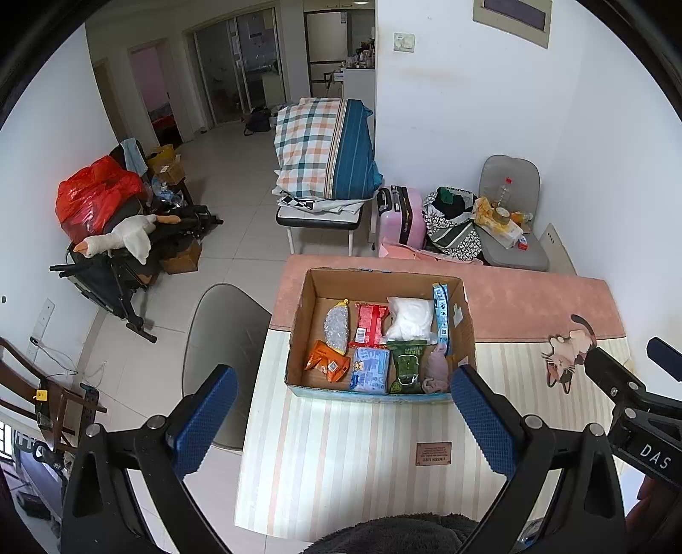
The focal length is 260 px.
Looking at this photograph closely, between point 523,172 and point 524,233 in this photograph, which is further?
point 524,233

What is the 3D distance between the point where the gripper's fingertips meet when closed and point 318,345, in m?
0.433

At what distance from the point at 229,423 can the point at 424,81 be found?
4.650ft

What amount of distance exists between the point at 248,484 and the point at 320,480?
150 millimetres

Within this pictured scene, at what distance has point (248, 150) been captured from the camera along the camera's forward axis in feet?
9.119

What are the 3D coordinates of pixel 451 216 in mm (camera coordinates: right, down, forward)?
(570, -385, 1248)

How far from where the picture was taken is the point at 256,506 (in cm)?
36.7

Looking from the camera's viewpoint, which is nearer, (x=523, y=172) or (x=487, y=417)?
(x=487, y=417)

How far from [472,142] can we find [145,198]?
2.166m

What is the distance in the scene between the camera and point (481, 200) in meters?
1.195

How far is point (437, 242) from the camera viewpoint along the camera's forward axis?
1.207 metres

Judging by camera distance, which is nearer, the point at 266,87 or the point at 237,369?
the point at 237,369

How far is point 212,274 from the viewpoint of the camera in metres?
1.670

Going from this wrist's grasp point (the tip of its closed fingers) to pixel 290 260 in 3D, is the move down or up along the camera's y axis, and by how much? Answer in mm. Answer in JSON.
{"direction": "up", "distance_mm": 118}

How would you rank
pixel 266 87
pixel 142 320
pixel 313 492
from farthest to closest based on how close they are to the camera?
pixel 266 87 > pixel 142 320 > pixel 313 492

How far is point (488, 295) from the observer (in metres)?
0.635

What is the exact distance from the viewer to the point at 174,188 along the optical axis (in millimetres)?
1658

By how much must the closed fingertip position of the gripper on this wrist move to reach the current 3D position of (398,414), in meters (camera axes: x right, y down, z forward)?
(0.115, 0.218, 0.354)

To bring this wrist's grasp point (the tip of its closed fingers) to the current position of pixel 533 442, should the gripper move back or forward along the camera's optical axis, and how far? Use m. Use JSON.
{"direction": "back", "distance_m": 0.075}

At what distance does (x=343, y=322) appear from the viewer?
56.6cm

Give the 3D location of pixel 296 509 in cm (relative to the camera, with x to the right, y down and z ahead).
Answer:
(-8.8, 42.6, 37.0)

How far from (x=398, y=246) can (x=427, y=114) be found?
0.687 meters

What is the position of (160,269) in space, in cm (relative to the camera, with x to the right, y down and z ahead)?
(-142.9, -16.5, 170.3)

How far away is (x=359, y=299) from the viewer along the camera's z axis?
2.067 ft

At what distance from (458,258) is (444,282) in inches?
29.77

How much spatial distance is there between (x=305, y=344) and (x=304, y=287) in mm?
127

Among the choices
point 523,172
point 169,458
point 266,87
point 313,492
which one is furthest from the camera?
point 266,87
